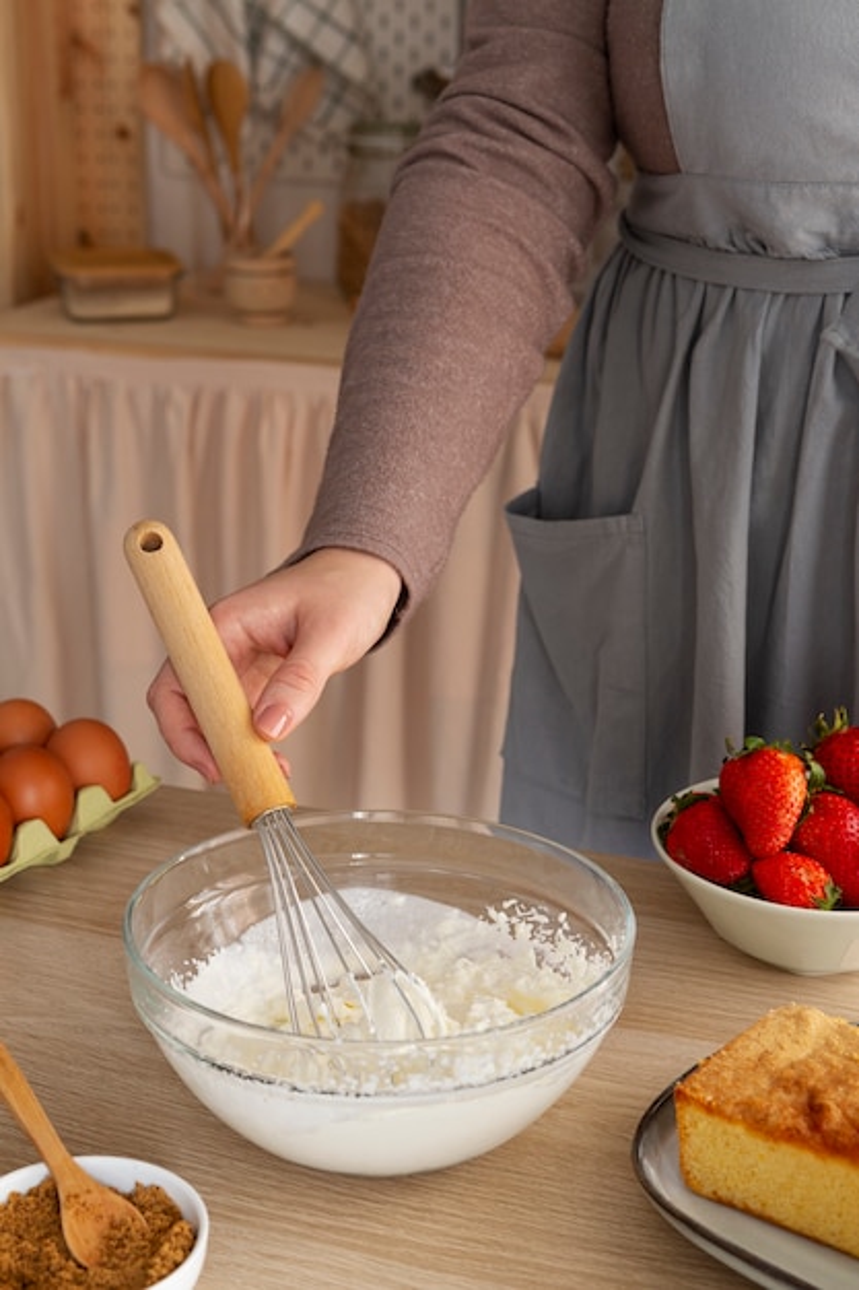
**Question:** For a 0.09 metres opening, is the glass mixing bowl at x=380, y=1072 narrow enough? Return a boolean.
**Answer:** False

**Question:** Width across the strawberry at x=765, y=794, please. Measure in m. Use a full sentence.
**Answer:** The real-world width of the strawberry at x=765, y=794 is close to 0.04 metres.

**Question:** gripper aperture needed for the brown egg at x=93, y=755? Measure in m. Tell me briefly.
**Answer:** Edge to edge, the brown egg at x=93, y=755 spans 0.05 metres.

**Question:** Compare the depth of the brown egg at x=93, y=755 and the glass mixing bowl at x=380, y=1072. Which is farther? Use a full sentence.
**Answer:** In this photo, of the brown egg at x=93, y=755 and the glass mixing bowl at x=380, y=1072, the more distant one is the brown egg.

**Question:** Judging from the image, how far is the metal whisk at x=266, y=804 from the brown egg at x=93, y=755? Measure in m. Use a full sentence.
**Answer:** The straight-line distance between the metal whisk at x=266, y=804 and the brown egg at x=93, y=755 is 0.26 metres.

